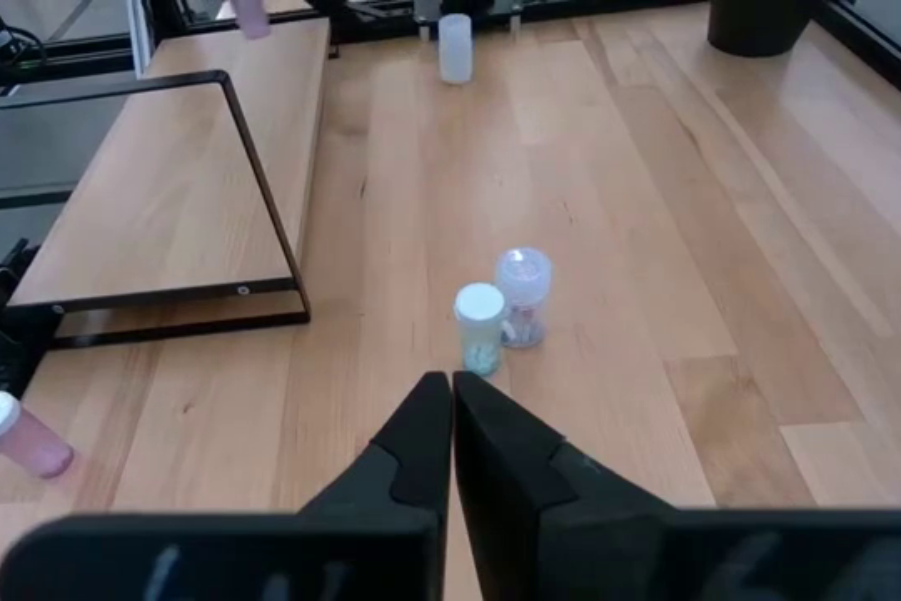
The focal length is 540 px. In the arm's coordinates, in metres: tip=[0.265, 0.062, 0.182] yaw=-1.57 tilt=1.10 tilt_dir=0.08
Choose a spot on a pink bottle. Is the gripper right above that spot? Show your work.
Pink bottle: pixel (2, 426)
Where the gripper would land: below the image
Error right in the image: about -0.249 m
Error up in the image: about 0.079 m
Image right, in the arm's axes = (cos(yaw), sin(yaw)) = (cos(-1.57), sin(-1.57)) = (0.001, -1.000)
Image up, in the arm's axes = (-sin(yaw), cos(yaw)) = (1.000, 0.001)
Move = error right * image right + error up * image up = -0.249 * (0.001, -1.000) + 0.079 * (1.000, 0.001) = (0.079, 0.249) m
New position = tip + move = (0.265, 0.062) + (0.079, 0.249) = (0.344, 0.311) m
Distance to move = sqrt(0.079^2 + 0.249^2) = 0.261 m
Lined up (within 0.02 m)? 0.261 >= 0.02, so no
